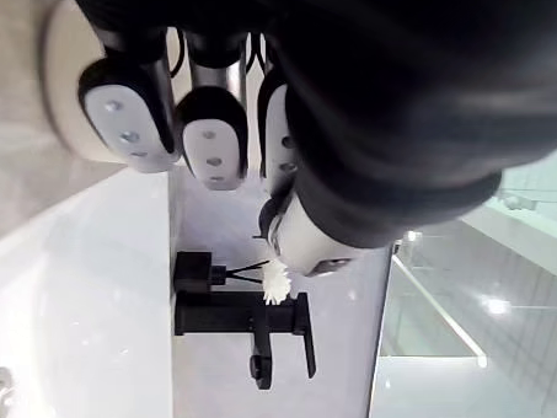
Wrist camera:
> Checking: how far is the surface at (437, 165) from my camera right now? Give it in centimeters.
Approximately 6.4 cm.
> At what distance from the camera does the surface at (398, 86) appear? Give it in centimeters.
Approximately 5.4 cm.
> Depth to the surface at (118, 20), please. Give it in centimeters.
Approximately 7.2 cm.
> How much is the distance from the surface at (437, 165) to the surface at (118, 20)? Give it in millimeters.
Approximately 67 mm.
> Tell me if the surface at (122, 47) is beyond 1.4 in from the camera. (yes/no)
Yes.
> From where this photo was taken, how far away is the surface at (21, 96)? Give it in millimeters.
Approximately 148 mm.
